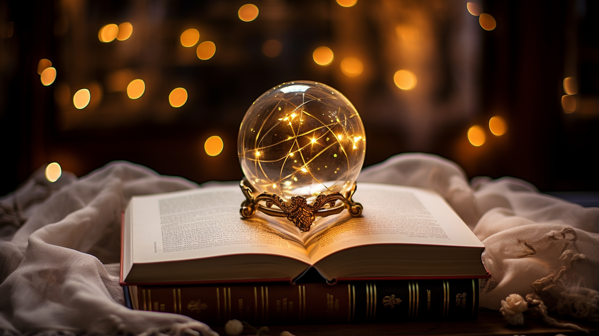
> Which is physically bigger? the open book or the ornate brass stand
The open book.
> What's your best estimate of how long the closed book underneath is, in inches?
10.7 inches.
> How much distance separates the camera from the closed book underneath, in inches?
21.6 inches.
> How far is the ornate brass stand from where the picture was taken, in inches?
23.8 inches.
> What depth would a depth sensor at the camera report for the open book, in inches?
21.7 inches.
